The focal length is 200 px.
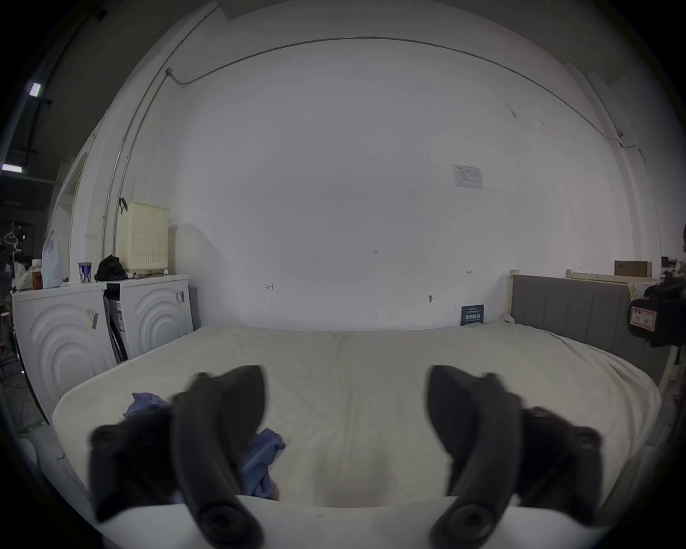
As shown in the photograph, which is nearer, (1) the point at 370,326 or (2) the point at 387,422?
(2) the point at 387,422

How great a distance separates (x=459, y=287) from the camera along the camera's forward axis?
1142 mm

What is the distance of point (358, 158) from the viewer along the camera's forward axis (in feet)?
3.764

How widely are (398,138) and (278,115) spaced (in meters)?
0.885

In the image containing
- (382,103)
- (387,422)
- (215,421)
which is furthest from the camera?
(382,103)

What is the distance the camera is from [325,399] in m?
0.501

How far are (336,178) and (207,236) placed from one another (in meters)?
0.988

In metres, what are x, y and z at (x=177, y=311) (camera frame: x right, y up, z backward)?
(-1.056, -0.231, -1.006)

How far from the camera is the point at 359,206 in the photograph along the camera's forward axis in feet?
3.816

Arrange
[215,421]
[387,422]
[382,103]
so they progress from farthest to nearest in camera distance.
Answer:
[382,103], [387,422], [215,421]

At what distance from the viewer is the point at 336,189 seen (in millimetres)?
1167

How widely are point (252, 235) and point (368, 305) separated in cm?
85.3

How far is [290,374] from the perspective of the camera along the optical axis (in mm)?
635

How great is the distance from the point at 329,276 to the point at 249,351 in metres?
0.610

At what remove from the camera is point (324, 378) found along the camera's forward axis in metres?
0.616

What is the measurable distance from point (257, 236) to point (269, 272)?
0.248m

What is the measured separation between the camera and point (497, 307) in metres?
1.123

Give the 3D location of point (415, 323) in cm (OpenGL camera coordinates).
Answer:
(43.7, -29.2, -116.7)

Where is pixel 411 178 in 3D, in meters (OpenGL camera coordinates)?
(0.421, 0.605, -1.133)

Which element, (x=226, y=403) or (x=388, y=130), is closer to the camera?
(x=226, y=403)

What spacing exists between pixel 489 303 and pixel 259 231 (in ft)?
5.189

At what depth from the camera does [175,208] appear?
1.253 metres

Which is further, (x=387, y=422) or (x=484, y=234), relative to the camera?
(x=484, y=234)
